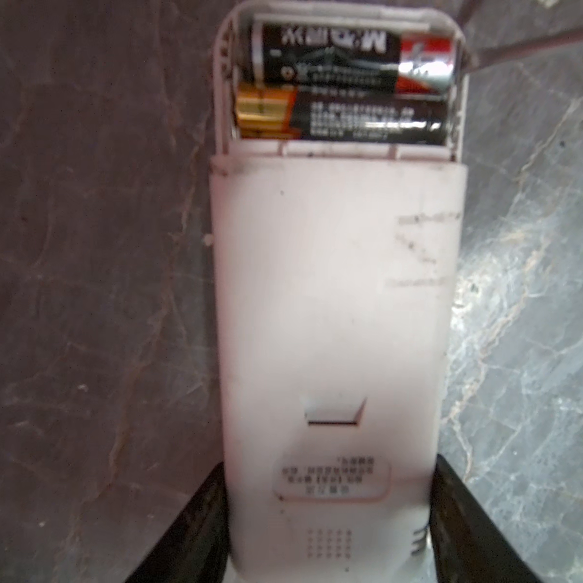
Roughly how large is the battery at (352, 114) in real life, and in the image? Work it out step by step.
Real size ≈ 4.3 cm
Endpoints: (235, 110), (447, 118)
Size in the image = √((447 - 235)² + (118 - 110)²) = 212 px
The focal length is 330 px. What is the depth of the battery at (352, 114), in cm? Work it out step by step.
Distance = focal length · real size / size in the image = 330 · 4.3 / 212 = 6.7 cm
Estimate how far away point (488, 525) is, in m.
0.067
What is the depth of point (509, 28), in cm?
7.5
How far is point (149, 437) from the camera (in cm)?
9.5
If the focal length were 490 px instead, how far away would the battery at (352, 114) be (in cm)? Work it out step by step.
Distance = focal length · real size / size in the image = 490 · 4.3 / 212 = 9.9 cm
